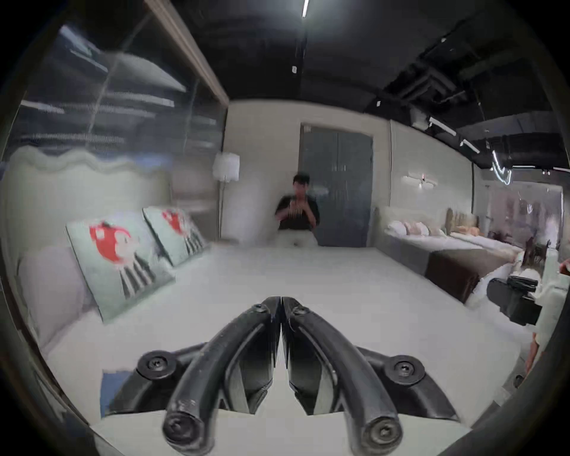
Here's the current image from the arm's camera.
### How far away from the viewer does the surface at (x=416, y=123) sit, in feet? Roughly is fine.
approx. 8 feet

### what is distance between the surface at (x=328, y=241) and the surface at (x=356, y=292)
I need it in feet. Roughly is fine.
approx. 8 feet

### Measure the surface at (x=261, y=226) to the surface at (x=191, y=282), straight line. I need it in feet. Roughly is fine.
approx. 7 feet

